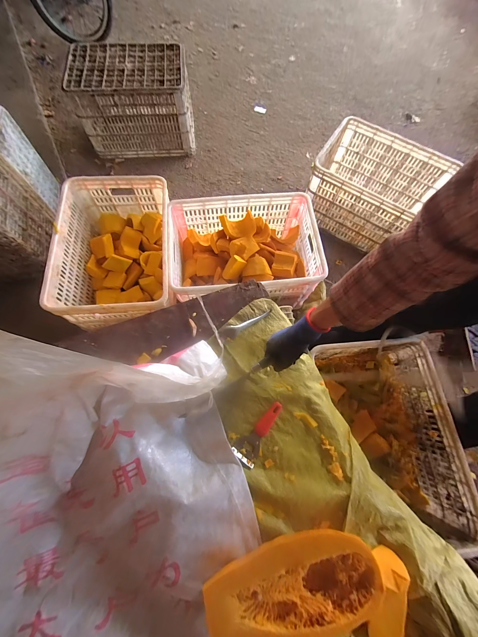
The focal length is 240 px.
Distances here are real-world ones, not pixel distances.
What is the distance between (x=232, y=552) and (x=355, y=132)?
156.2cm

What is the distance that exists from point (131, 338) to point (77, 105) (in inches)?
46.56

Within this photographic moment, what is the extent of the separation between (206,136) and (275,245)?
0.913 metres

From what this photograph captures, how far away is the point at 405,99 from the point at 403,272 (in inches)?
79.27

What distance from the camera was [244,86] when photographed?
62.38 inches

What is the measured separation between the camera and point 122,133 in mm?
1216

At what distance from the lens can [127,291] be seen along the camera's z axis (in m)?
0.967

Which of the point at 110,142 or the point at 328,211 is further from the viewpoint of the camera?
the point at 110,142

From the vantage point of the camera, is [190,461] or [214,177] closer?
[190,461]

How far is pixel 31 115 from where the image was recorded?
1.387 metres

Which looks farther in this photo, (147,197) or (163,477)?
(147,197)

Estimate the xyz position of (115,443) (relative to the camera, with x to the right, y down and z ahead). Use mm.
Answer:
(-249, 252, 486)

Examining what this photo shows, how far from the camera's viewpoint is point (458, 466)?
636 mm

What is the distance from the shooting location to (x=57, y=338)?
1212 mm

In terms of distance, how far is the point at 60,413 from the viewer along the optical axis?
43.4 centimetres

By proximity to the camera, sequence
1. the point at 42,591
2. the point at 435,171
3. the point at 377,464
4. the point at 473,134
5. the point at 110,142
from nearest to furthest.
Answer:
the point at 42,591, the point at 377,464, the point at 435,171, the point at 110,142, the point at 473,134

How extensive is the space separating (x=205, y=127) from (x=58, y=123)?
0.839 meters

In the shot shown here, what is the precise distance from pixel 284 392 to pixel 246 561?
0.325m

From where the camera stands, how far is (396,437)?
2.594 feet

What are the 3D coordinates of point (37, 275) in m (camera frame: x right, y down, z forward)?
(-0.852, -0.180, 1.020)

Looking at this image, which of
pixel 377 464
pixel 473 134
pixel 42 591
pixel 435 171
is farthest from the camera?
pixel 473 134

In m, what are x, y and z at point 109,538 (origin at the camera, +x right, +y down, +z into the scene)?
(-0.252, 0.431, 0.471)

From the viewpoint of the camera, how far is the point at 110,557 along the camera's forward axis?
471 mm
